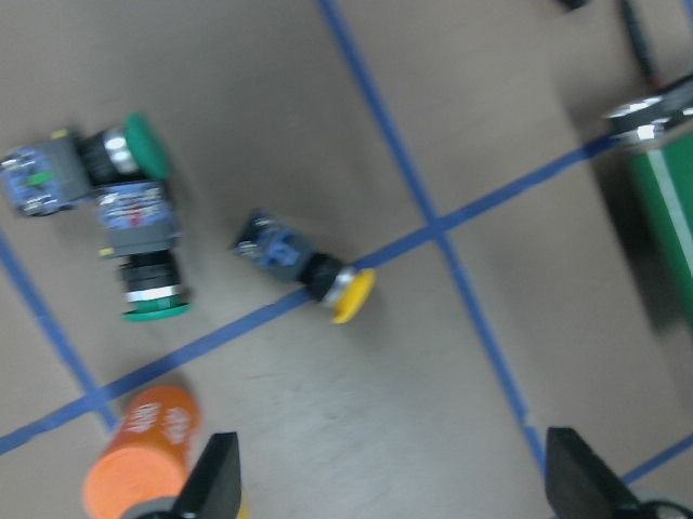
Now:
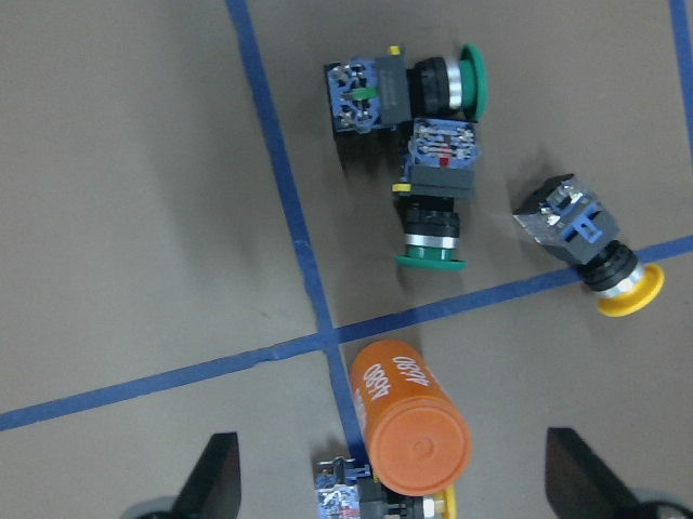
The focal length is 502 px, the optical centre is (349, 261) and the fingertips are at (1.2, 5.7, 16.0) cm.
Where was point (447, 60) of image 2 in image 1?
[107, 133]
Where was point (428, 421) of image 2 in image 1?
[133, 464]
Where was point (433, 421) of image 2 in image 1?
[139, 463]
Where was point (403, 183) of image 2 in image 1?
[107, 247]
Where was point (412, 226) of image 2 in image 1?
[127, 284]
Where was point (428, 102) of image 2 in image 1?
[100, 173]
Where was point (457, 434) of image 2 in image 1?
[163, 467]
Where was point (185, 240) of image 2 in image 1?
out of view
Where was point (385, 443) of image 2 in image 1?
[97, 491]
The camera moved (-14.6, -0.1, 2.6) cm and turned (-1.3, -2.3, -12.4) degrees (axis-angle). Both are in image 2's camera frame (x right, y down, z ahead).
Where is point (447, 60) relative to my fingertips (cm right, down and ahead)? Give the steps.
In image 1: (107, 133)
Lens distortion: small
Corrected for the turn = (107, 133) rotated by (1.3, 2.3, 12.4) degrees = (163, 77)
Shift in x = 163 - 447 = -284 px
Pixels from centre = 163 - 349 = -186 px
Depth = (focal length * move right - pixels from centre * move ahead) / shift = (502 * (-14.6) - (-186) * 2.6) / (-284) = (-7329.2 - (-483.6)) / (-284) = -6845.6 / (-284) = 24.1 cm
Right of the camera = (x - centre x) * depth / focal length = (447 - 349) * 24.1 / 502 = 4.7 cm
Down from the camera = (y - centre y) * depth / focal length = (60 - 261) * 24.1 / 502 = -9.6 cm
Offset = (right, down, depth) - fingertips = (4.7, -9.6, 24.1) - (1.2, 5.7, 16.0) = (3.5, -15.3, 8.1) cm
If I closed now, would that point be between the fingertips? no
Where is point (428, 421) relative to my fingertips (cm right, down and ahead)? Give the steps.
In image 1: (133, 464)
Lens distortion: small
Corrected for the turn = (133, 464) rotated by (1.3, 2.3, 12.4) degrees = (122, 400)
Shift in x = 122 - 428 = -306 px
Pixels from centre = 122 - 349 = -227 px
Depth = (focal length * move right - pixels from centre * move ahead) / shift = (502 * (-14.6) - (-227) * 2.6) / (-306) = (-7329.2 - (-590.2)) / (-306) = -6739 / (-306) = 22.0 cm
Right of the camera = (x - centre x) * depth / focal length = (428 - 349) * 22.0 / 502 = 3.5 cm
Down from the camera = (y - centre y) * depth / focal length = (421 - 261) * 22.0 / 502 = 7.0 cm
Offset = (right, down, depth) - fingertips = (3.5, 7.0, 22.0) - (1.2, 5.7, 16.0) = (2.3, 1.3, 6.0) cm
If I closed now, would that point be between the fingertips? no
